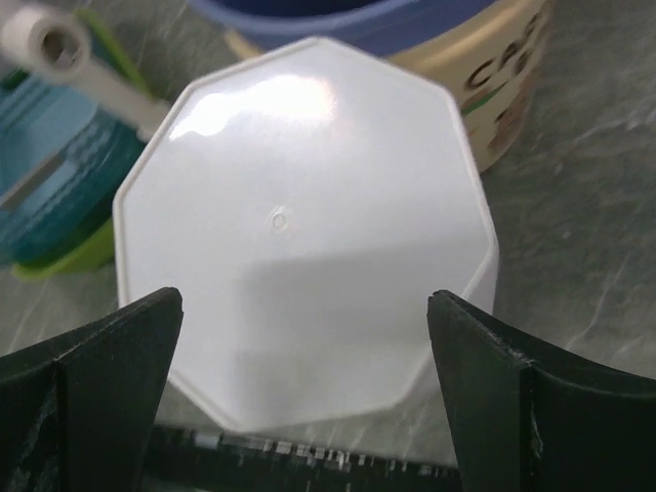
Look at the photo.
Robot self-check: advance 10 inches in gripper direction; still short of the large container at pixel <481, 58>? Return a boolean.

False

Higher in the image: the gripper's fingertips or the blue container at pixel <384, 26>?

The blue container at pixel <384, 26>.

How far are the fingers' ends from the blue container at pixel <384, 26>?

5.4 inches.

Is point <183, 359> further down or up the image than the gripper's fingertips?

Down.

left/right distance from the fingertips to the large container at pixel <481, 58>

3.7 inches to the right.

